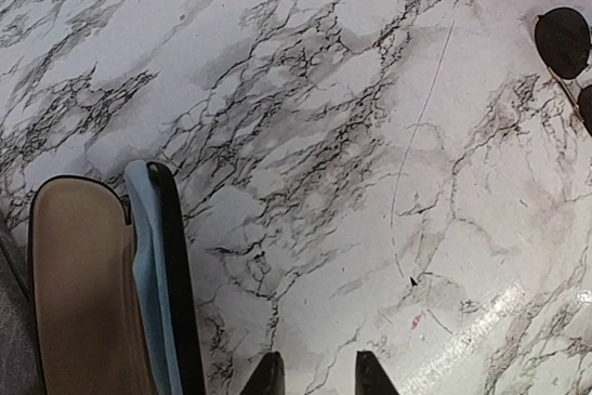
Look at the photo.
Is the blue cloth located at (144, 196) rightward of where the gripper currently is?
No.
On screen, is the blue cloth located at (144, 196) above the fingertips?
Yes.
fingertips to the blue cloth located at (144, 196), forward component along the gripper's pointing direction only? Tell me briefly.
About 0.086 meters along the axis.
